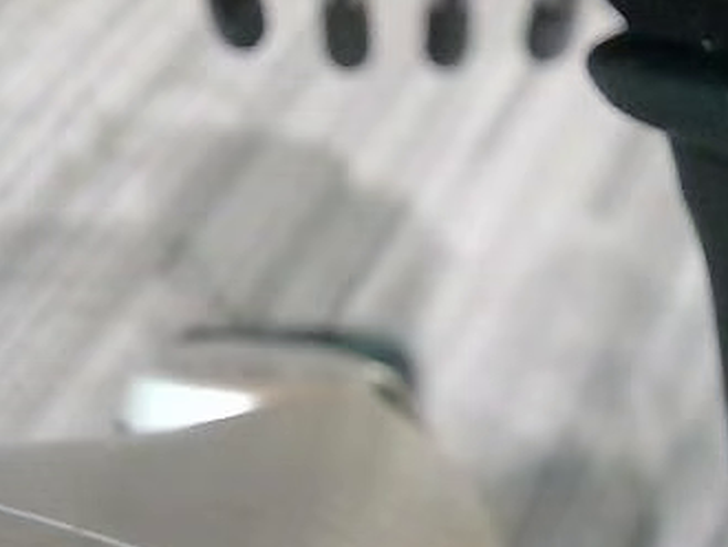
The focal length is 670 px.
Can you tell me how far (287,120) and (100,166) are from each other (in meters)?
0.152

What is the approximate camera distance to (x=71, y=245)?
514 millimetres

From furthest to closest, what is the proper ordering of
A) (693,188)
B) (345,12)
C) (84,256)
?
(84,256) → (345,12) → (693,188)

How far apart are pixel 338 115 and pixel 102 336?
254mm

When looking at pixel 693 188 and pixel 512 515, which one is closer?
pixel 693 188

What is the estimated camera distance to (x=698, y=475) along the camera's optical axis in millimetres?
596

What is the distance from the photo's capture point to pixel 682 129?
2.87 inches

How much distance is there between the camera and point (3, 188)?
507 mm

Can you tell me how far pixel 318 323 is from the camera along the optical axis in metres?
0.543

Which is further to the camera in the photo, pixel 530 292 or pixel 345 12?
pixel 530 292

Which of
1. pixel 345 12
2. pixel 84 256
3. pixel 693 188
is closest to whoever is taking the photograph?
pixel 693 188

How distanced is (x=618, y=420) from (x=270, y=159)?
366 mm

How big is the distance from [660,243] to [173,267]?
42.5 centimetres

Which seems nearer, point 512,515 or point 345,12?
point 345,12

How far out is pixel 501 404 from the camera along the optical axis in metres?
0.566

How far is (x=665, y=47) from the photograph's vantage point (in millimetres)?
72

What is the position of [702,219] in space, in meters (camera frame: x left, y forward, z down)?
(-0.044, 0.085, -0.007)

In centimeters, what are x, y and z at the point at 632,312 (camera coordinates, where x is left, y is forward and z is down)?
(-23.7, 59.6, 3.3)

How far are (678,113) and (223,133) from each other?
1.646 ft

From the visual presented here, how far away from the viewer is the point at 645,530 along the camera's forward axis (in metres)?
0.583

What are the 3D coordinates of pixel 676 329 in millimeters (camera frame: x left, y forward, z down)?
(-278, 603, 49)

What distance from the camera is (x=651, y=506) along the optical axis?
586 millimetres

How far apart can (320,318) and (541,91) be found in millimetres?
286
